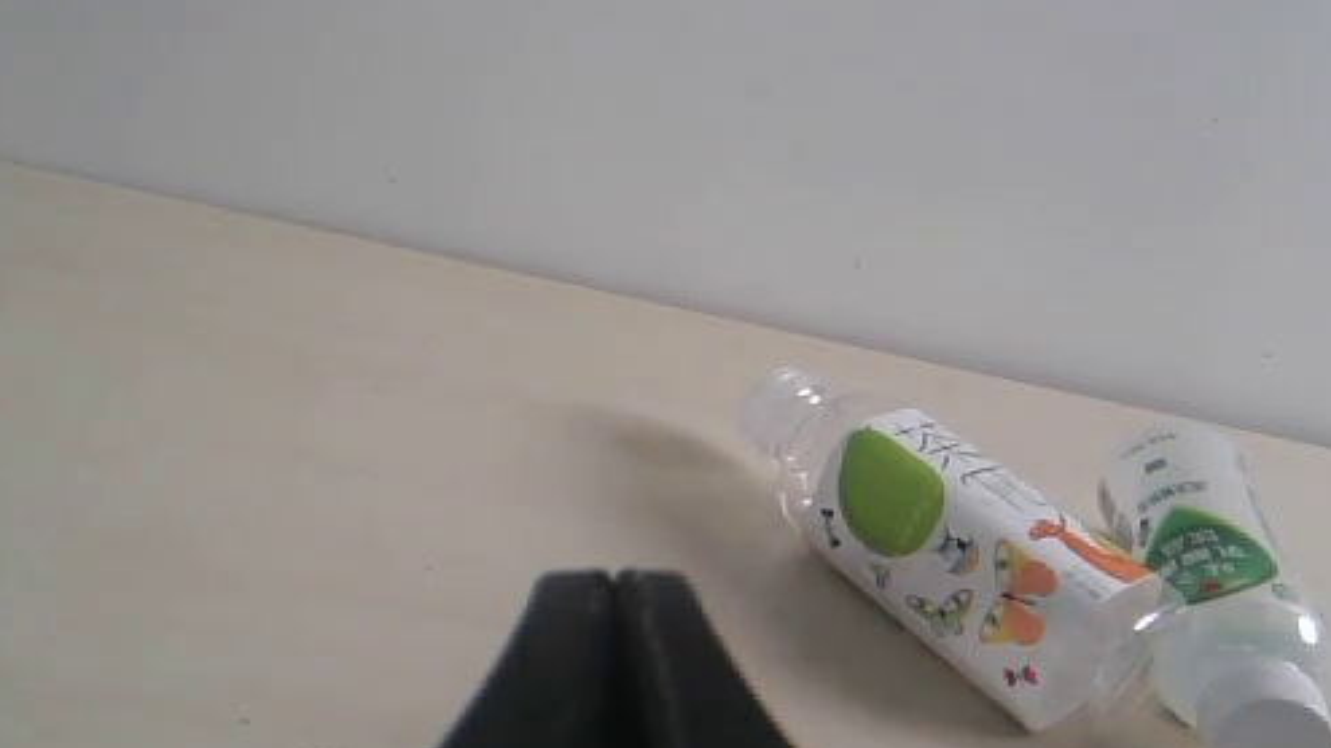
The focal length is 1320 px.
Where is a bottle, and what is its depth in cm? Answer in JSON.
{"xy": [1020, 598], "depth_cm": 44.4}
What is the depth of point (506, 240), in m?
0.726
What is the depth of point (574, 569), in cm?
49.4
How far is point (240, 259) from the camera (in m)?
0.658
